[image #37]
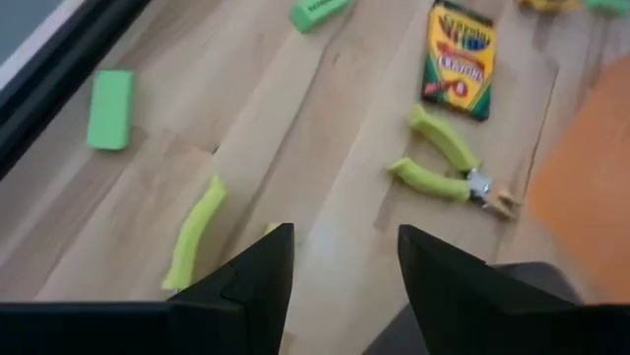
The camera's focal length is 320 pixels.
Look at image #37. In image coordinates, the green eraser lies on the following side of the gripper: left.
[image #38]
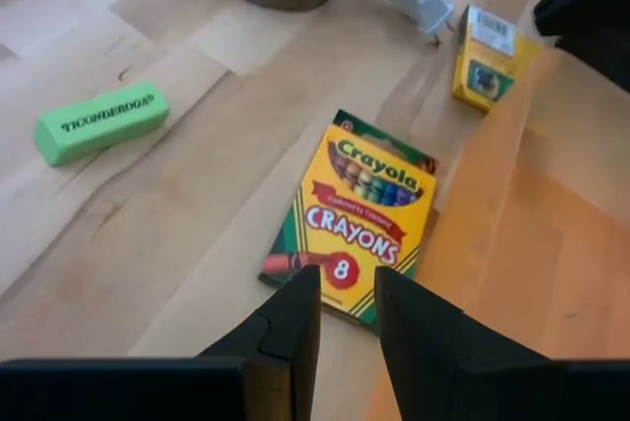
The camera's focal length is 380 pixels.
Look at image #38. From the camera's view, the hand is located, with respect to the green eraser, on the right.
